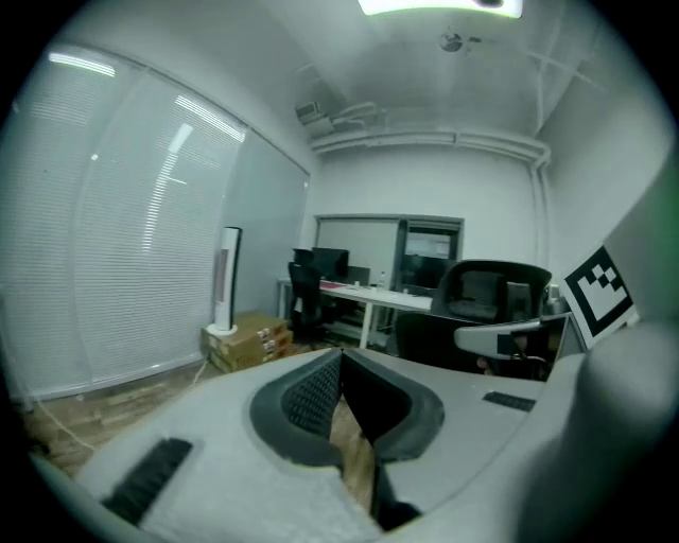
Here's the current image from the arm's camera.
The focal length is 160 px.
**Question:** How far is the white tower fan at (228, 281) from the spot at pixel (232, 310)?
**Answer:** 24cm

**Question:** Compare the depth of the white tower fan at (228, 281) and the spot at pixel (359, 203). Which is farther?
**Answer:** the spot at pixel (359, 203)

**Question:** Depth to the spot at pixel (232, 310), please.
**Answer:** 112cm

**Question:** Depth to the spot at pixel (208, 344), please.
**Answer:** 102cm

